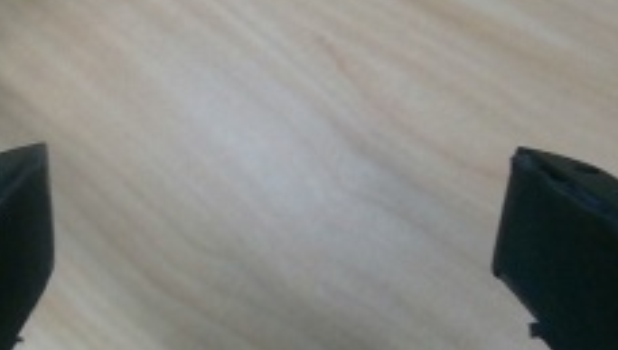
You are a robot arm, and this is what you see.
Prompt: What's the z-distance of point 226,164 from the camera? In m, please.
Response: The depth is 0.218 metres.

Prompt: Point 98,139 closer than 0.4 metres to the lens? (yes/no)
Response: yes

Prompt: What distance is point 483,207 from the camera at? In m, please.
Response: I'd estimate 0.215 metres.

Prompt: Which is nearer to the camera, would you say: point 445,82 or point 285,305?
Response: Point 285,305 is closer to the camera.

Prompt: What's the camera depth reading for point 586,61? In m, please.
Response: Point 586,61 sits about 0.245 metres away.

